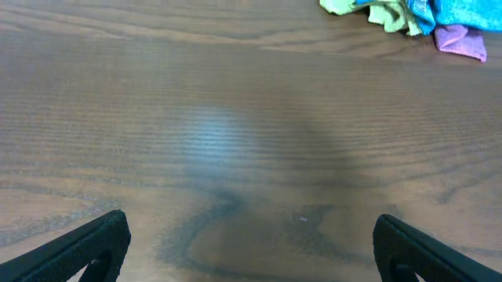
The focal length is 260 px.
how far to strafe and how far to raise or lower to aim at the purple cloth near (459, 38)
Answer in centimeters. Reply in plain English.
Go 26.4 cm to the right and 5.5 cm up.
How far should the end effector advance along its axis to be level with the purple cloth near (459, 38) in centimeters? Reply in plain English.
Approximately 27.3 cm.
